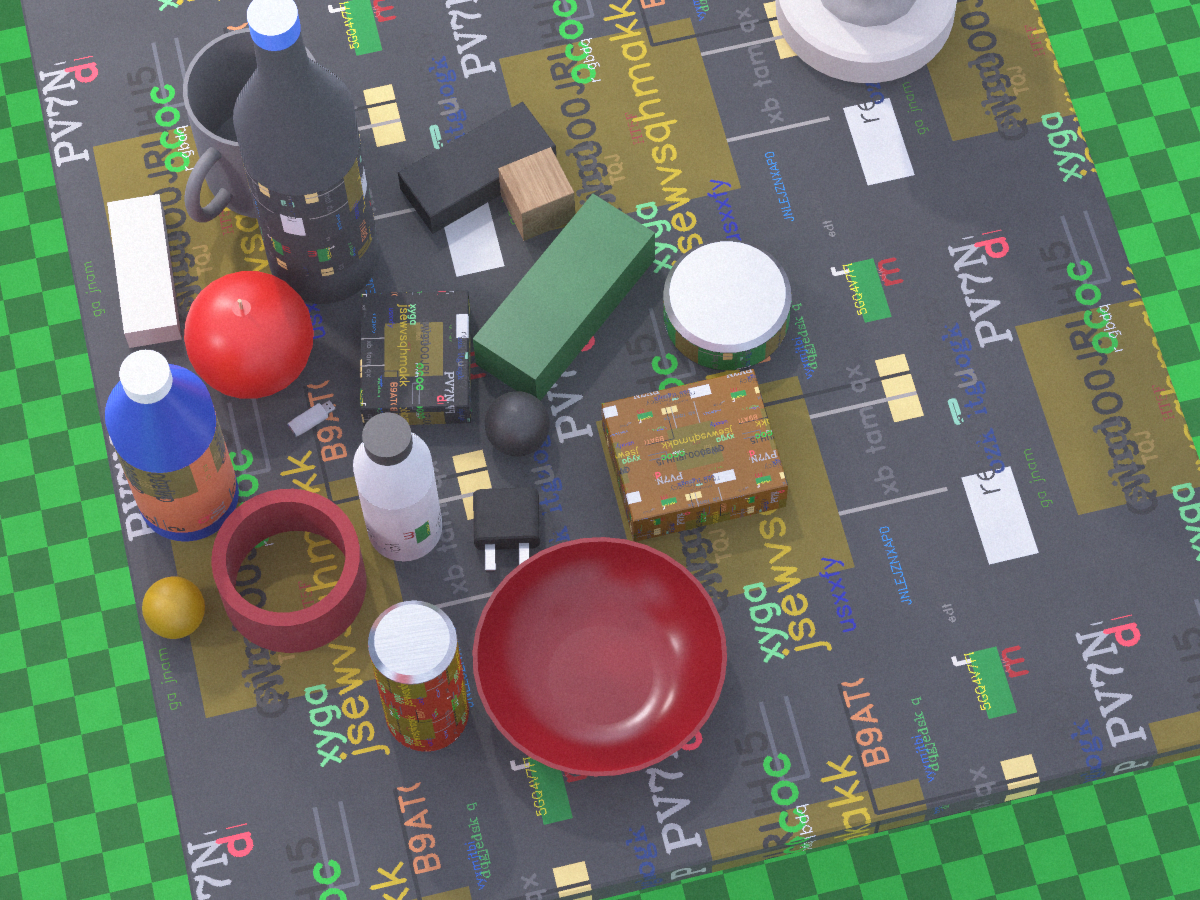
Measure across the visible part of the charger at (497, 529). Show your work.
Physical size ~ 4.2 cm
Endpoints: (474, 530), (539, 528)
Size in the image = sqrt((539 - 474)**2 + (530 - 528)**2) = 65 px
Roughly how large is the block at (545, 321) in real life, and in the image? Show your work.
Physical size ~ 14.0 cm
Endpoints: (499, 379), (630, 217)
Size in the image = sqrt((630 - 499)**2 + (379 - 217)**2) = 208 px
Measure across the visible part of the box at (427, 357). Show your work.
Physical size ~ 7.2 cm
Endpoints: (361, 358), (470, 357)
Size in the image = sqrt((470 - 361)**2 + (358 - 357)**2) = 109 px
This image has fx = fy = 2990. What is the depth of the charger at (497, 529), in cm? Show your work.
Depth = focal length * physical size / size in the image = 2990 * 4.2 / 65 = 193.2 cm
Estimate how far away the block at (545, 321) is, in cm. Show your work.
Depth = focal length * physical size / size in the image = 2990 * 14.0 / 208 = 201.2 cm
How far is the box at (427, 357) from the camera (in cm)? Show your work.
Depth = focal length * physical size / size in the image = 2990 * 7.2 / 109 = 197.5 cm
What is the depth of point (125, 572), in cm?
261.3
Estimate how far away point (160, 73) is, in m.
2.10
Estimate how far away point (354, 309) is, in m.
2.02
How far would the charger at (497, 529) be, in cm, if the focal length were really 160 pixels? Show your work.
Depth = focal length * physical size / size in the image = 160 * 4.2 / 65 = 10.3 cm
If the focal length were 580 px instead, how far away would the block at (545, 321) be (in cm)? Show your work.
Depth = focal length * physical size / size in the image = 580 * 14.0 / 208 = 39.0 cm
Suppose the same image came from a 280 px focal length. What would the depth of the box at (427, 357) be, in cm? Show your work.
Depth = focal length * physical size / size in the image = 280 * 7.2 / 109 = 18.5 cm
